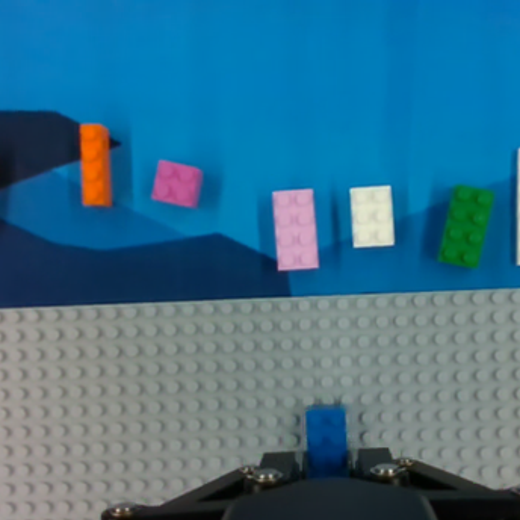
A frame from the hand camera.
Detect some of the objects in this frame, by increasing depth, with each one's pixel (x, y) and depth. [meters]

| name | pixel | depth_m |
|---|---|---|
| orange lego brick | [94, 138] | 0.275 |
| pink lego brick | [174, 183] | 0.275 |
| green lego brick | [467, 221] | 0.276 |
| white lego brick | [371, 207] | 0.276 |
| pink lego brick | [294, 210] | 0.277 |

